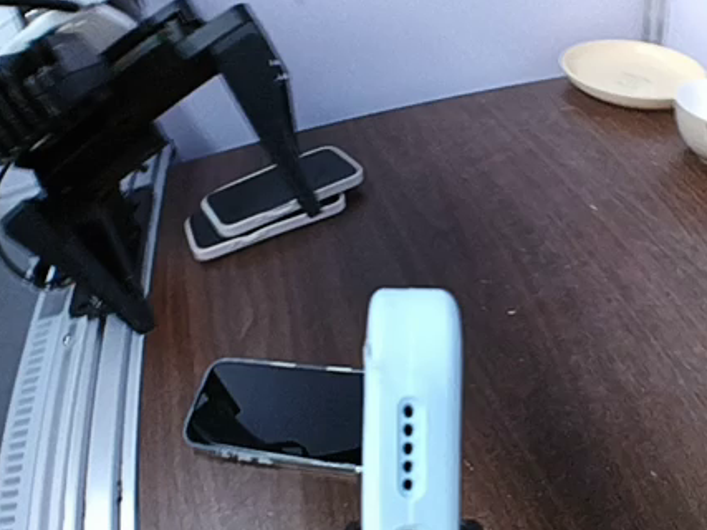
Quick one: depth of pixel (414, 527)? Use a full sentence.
Measured from the camera, pixel (414, 527) is 6 centimetres away.
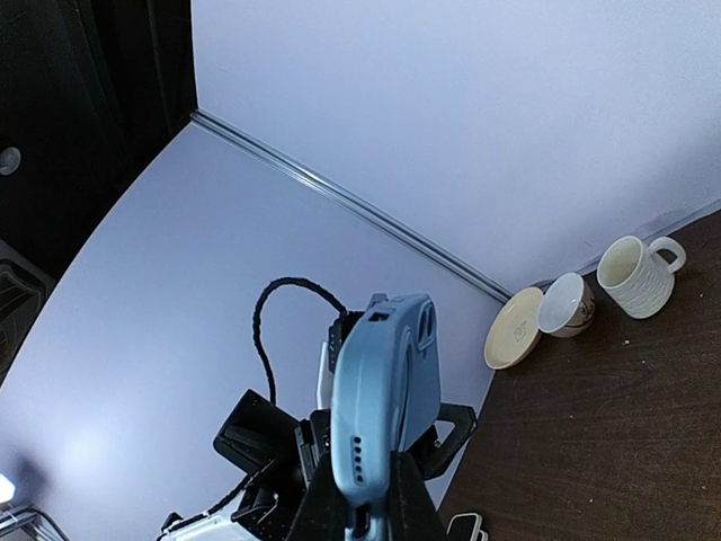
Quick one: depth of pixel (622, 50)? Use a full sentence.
Measured from the camera, pixel (622, 50) is 35 centimetres away.
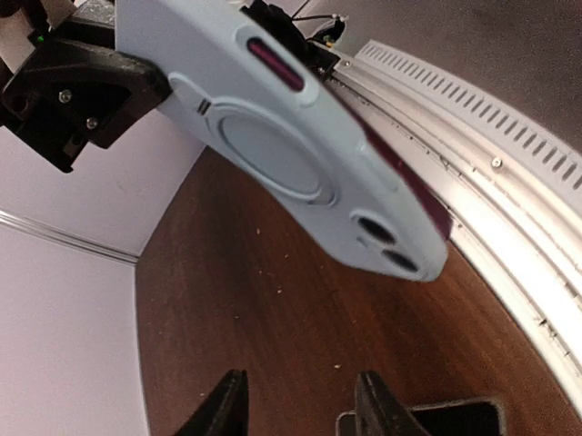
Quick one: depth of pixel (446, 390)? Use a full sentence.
Measured from the camera, pixel (446, 390) is 20 centimetres away.
